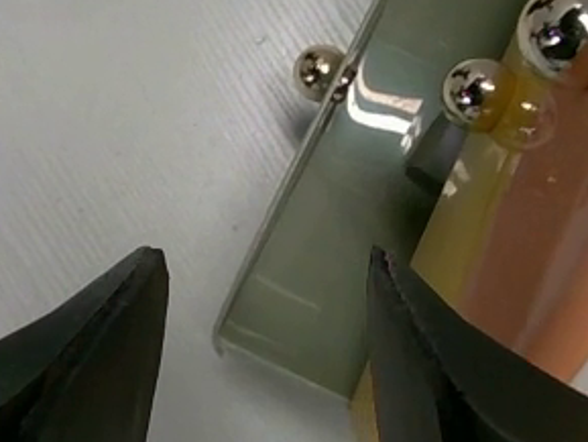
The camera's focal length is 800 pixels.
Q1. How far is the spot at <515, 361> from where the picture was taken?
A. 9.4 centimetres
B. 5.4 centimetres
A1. A

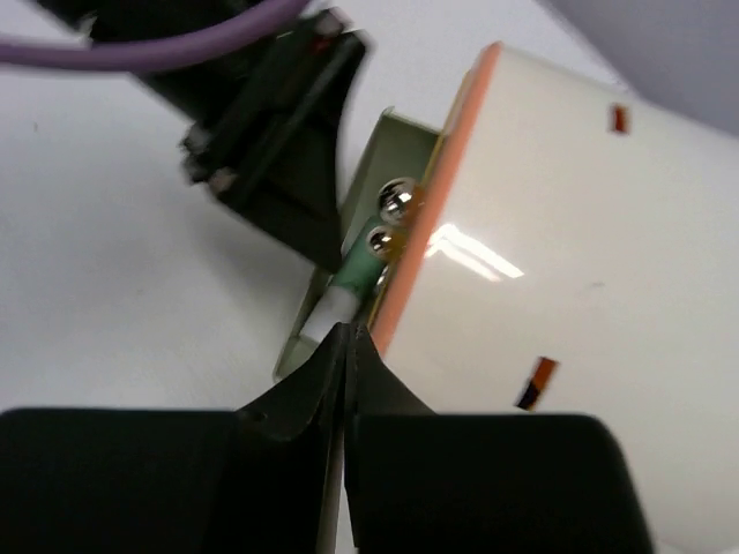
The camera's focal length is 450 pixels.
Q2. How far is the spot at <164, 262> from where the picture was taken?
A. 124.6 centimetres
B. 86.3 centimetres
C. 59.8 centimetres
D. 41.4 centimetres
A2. D

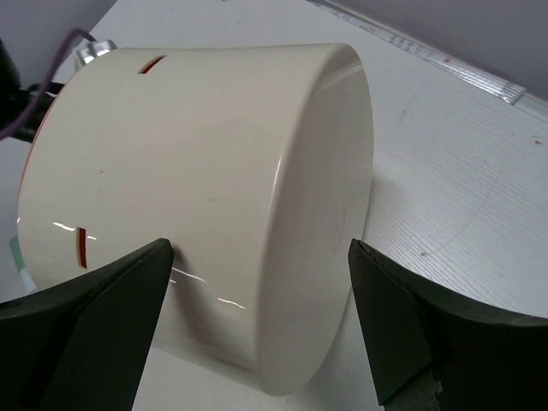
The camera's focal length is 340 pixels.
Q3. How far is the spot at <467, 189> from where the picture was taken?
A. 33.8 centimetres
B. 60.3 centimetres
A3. A

